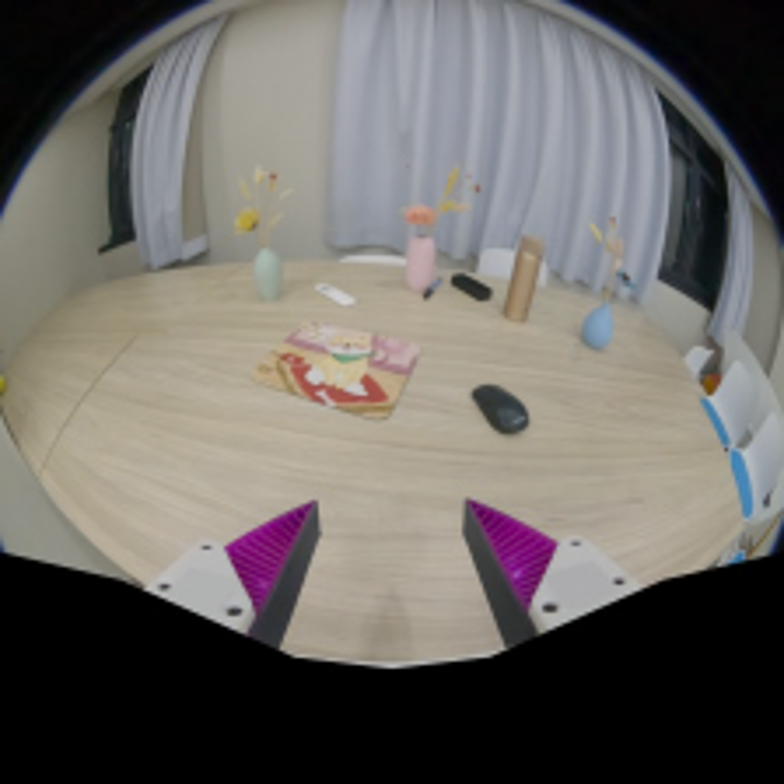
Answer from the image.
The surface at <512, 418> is 2.7 cm above the table.
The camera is 33.0 cm above the table.
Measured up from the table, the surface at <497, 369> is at 0.0 cm.
